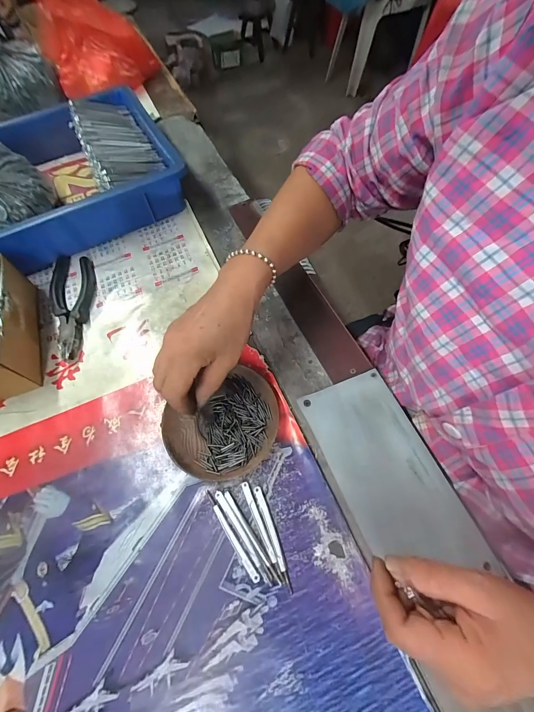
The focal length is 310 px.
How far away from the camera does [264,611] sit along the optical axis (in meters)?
0.27

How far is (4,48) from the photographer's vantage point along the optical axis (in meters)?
0.49

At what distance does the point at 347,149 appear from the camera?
0.30 meters

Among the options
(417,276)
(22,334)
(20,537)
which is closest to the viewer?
(417,276)

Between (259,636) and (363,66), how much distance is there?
249.0cm

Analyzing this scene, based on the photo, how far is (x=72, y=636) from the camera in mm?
266

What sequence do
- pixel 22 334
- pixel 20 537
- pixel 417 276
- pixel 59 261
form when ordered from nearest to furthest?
pixel 417 276 < pixel 20 537 < pixel 22 334 < pixel 59 261

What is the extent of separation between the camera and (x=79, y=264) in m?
0.42

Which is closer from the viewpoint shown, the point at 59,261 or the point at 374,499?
the point at 374,499

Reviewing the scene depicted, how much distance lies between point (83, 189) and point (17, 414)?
0.37m

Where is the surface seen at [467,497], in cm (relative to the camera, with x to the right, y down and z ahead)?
(19.6, 13.8, 32.7)

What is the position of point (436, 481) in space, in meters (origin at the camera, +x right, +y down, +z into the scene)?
(0.155, 0.114, 0.304)

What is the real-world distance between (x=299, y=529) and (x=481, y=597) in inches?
5.30

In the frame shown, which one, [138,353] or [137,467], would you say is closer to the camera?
[137,467]

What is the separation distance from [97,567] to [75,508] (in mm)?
57

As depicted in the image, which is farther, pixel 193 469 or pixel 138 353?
pixel 138 353

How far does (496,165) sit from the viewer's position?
186 mm

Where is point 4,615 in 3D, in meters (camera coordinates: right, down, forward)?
(-0.226, 0.221, 0.270)

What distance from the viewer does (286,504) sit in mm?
306

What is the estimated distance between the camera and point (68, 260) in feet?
1.42

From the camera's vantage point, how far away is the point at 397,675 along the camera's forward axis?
0.26 m

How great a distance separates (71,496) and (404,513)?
0.32 meters

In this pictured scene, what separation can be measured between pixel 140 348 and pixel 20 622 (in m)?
0.26
